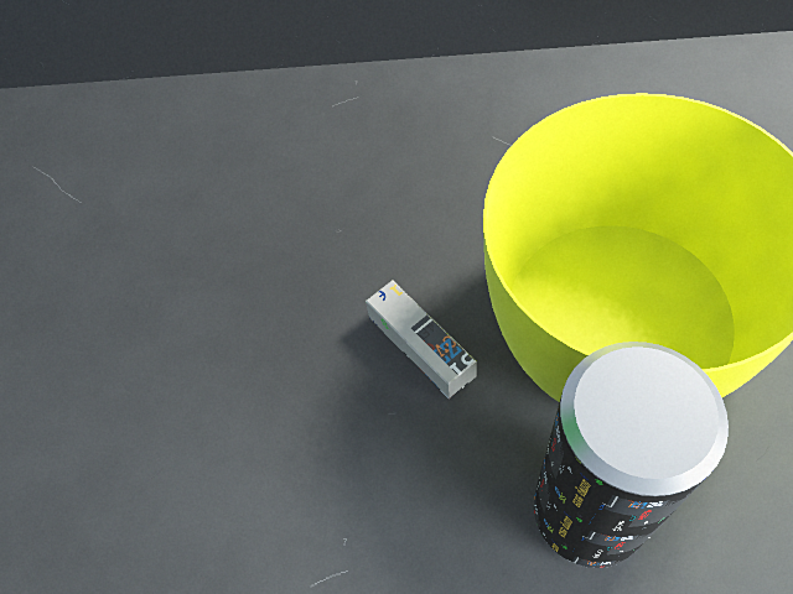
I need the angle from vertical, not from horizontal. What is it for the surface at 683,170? ~7 degrees.
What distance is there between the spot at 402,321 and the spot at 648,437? ~0.177m.
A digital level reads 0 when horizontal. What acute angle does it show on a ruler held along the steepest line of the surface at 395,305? ~0 degrees.
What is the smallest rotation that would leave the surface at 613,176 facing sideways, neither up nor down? ~10 degrees.
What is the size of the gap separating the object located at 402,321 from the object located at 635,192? ~0.018m.
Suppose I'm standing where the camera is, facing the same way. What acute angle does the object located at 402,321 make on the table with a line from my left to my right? ~50 degrees.
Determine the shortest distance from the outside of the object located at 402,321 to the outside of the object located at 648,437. ~0.060m.
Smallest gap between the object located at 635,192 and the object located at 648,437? ~0.006m.
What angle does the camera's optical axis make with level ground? ~60 degrees.
